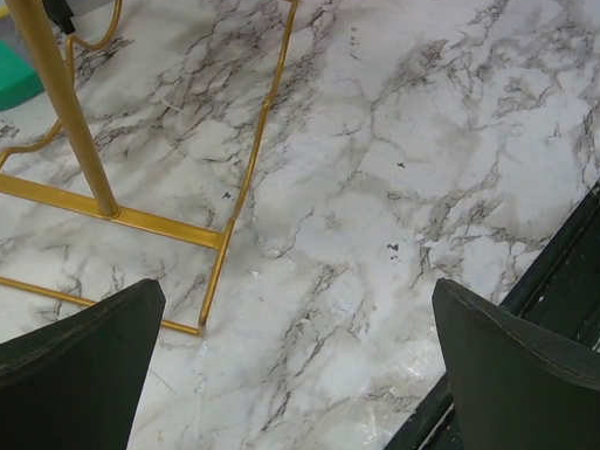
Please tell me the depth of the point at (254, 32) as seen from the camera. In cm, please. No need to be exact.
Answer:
43 centimeters
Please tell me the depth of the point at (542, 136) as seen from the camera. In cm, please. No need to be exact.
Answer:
44 centimeters
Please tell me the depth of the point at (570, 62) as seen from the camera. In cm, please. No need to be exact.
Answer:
50 centimeters
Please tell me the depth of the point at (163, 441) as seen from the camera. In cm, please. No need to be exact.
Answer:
29 centimeters
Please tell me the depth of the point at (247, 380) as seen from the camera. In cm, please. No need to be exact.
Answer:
31 centimeters
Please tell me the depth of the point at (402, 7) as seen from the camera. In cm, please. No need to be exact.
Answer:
48 centimeters
